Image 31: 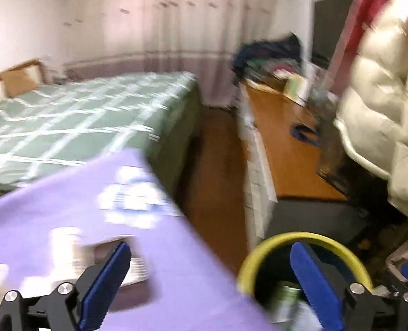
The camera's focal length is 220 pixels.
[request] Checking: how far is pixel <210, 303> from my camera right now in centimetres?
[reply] 20.3 centimetres
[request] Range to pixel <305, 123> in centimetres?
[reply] 110.9 centimetres
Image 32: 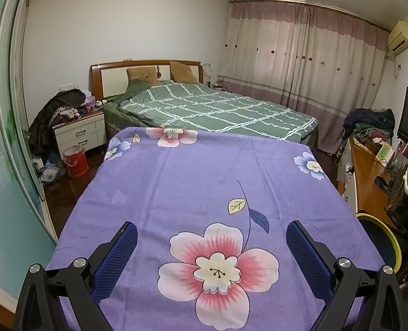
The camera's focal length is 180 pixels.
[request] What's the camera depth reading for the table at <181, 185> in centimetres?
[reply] 37.9 centimetres
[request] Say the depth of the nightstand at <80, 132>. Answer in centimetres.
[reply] 155.0 centimetres
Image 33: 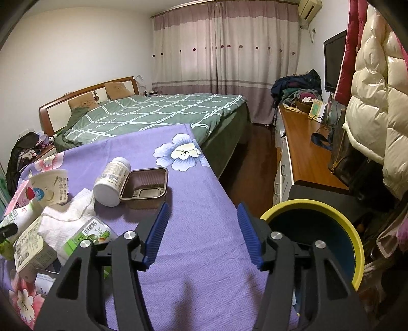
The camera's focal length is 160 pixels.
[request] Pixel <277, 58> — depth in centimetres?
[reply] 196.6 centimetres
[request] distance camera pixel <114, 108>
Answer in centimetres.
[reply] 180.2 centimetres
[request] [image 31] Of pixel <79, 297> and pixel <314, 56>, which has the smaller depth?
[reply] Pixel <79, 297>
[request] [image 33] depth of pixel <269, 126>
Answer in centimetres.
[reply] 259.5 centimetres
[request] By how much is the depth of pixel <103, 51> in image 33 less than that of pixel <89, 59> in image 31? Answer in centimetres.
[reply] 86.0 centimetres
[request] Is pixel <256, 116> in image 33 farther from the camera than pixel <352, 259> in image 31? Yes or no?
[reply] Yes
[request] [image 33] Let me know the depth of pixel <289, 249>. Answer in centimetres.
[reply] 6.0 centimetres
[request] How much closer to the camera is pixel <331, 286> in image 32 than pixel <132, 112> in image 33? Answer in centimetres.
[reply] 150.0 centimetres
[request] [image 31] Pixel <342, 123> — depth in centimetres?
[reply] 50.5 centimetres
